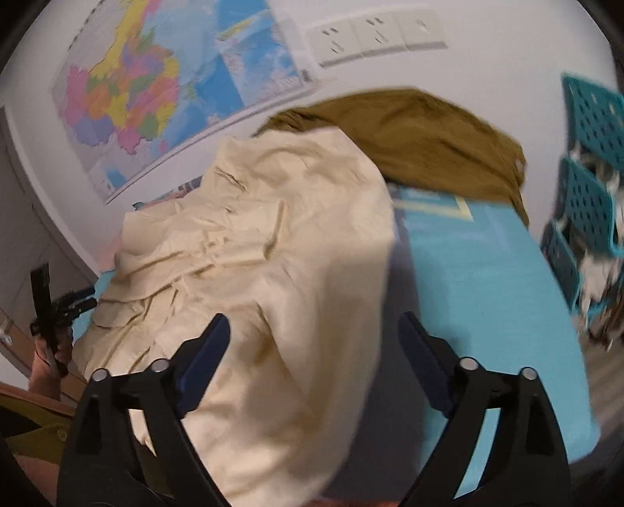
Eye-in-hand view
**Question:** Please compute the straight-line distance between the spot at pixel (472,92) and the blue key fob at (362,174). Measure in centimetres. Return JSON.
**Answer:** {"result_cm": null}

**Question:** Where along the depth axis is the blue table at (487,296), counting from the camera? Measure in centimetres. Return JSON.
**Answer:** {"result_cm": 15.3}

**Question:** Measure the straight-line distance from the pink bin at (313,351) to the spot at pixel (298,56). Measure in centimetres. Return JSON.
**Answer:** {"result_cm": null}

